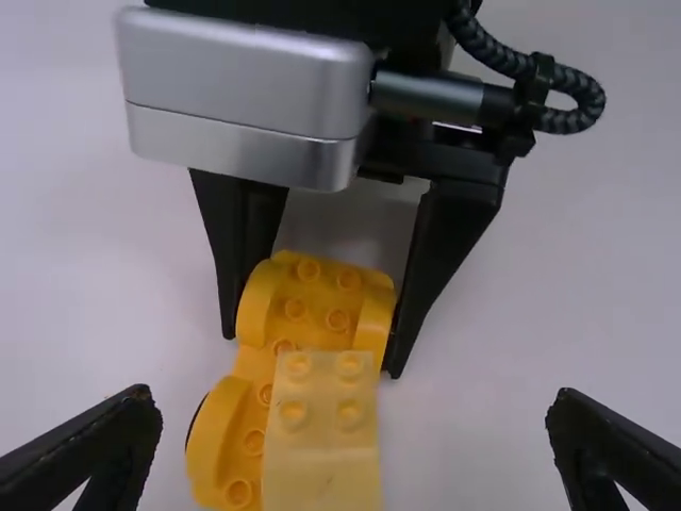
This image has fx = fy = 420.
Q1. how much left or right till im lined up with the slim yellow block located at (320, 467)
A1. left 0.9 centimeters

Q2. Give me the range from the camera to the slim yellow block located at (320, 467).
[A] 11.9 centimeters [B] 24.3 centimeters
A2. [A]

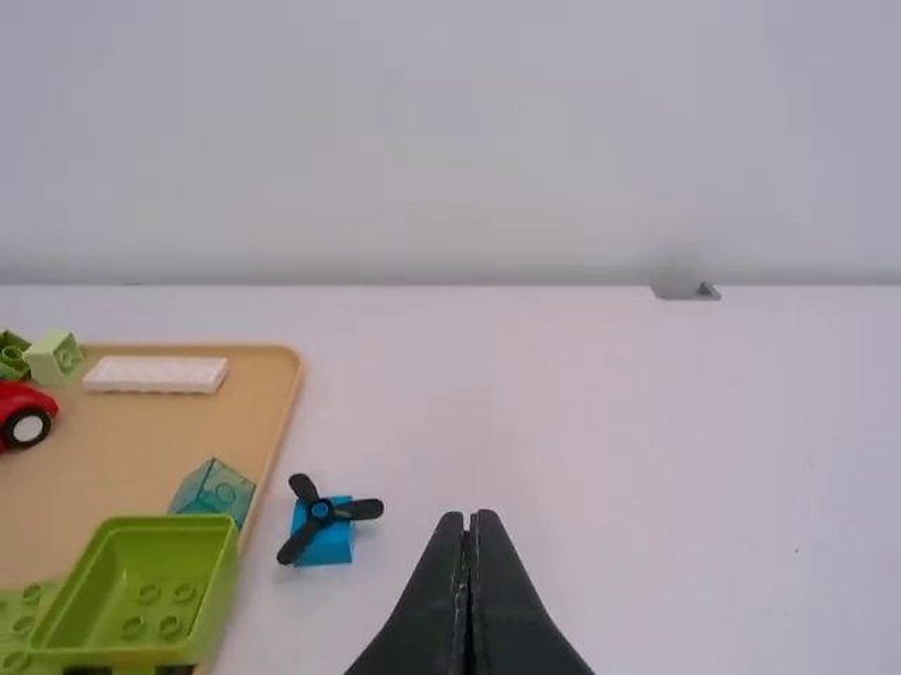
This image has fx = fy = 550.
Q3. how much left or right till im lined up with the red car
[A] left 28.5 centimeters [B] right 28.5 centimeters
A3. [A]

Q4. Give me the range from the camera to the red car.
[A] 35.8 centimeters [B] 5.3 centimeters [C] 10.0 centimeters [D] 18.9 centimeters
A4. [A]

